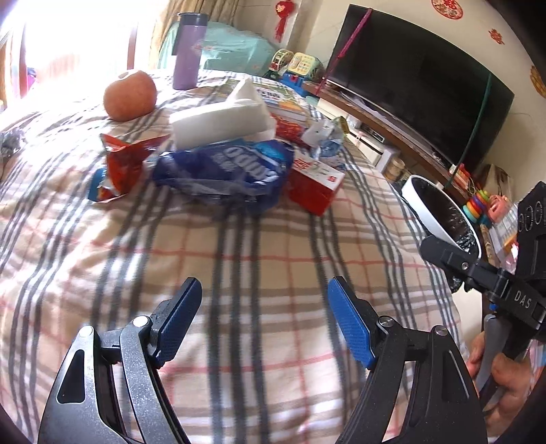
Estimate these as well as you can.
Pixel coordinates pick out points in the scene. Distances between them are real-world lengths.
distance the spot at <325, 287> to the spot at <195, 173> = 12.5 cm
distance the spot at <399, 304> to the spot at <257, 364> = 13.9 cm
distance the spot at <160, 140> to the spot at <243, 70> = 168.9 cm
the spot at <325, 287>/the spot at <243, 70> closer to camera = the spot at <325, 287>
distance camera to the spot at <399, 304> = 15.4 cm
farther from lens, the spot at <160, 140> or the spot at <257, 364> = the spot at <160, 140>
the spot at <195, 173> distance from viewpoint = 14.0 cm
